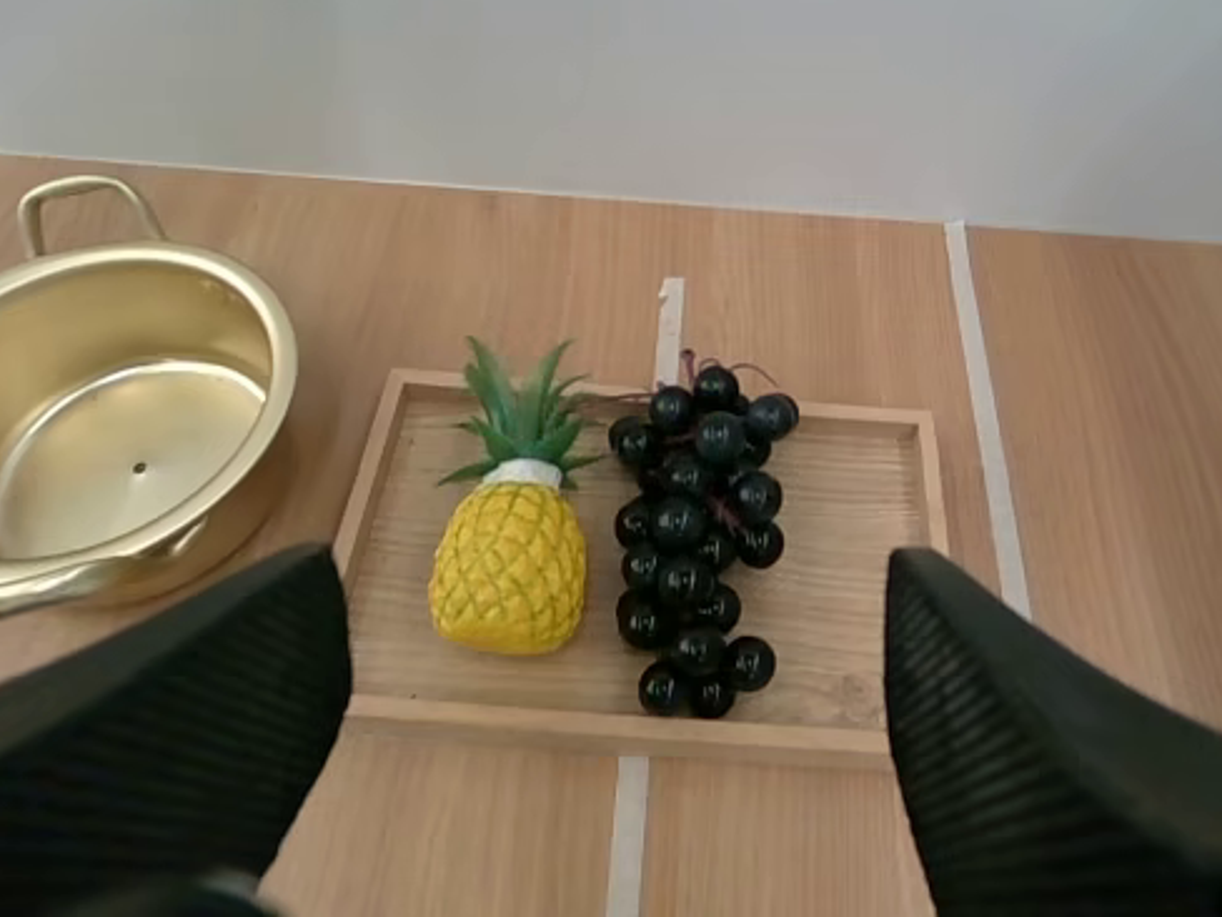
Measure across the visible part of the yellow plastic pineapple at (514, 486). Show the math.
True span ~ 11.2 cm
Edges: (502, 652), (522, 385)
Apparent span = sqrt((522 - 502)**2 + (652 - 385)**2) = 268 px
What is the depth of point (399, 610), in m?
0.404
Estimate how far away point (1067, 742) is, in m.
0.069
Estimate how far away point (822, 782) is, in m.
0.380
